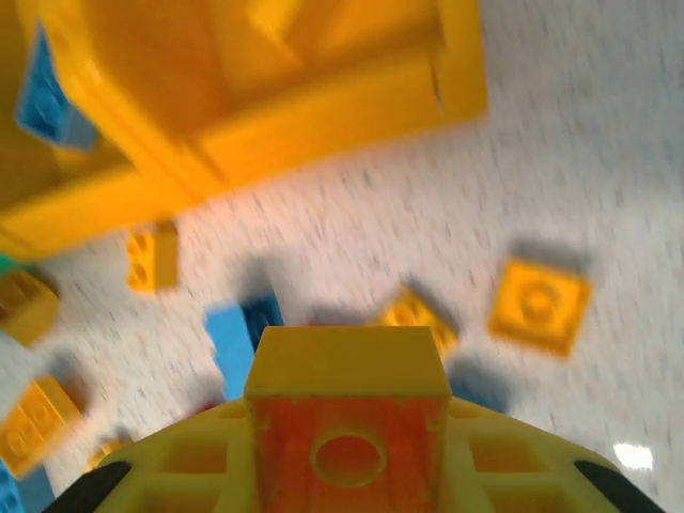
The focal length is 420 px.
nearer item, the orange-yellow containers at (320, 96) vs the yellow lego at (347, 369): the yellow lego
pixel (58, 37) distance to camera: 13.4 centimetres
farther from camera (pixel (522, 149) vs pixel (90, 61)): pixel (522, 149)
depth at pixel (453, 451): 6.7 centimetres
